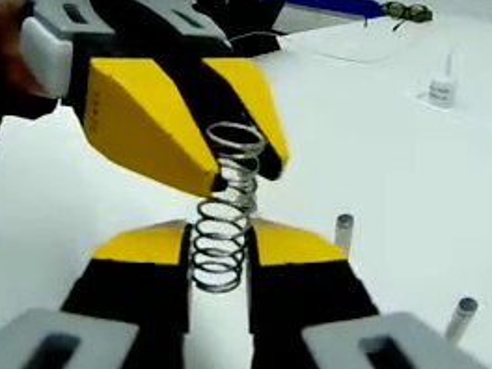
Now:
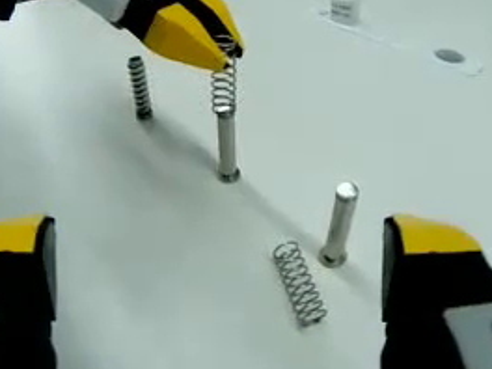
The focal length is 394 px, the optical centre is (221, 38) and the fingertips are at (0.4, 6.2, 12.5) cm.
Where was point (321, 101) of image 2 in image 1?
[426, 198]
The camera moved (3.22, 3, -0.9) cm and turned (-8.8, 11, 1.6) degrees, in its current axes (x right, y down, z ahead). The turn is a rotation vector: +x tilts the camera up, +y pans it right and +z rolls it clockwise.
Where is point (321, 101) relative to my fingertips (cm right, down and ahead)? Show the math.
In image 1: (426, 198)
Lens distortion: too large to triangulate
Estimated depth ≈ 35.9 cm
Right of the camera ≈ 9.4 cm
Down from the camera ≈ 6.0 cm
From the fingertips = (right, down, depth) - fingertips = (9.4, 6.0, 35.9) - (0.4, 6.2, 12.5) = (9.0, -0.2, 23.4) cm
Would the fingertips close on that exact spot? no
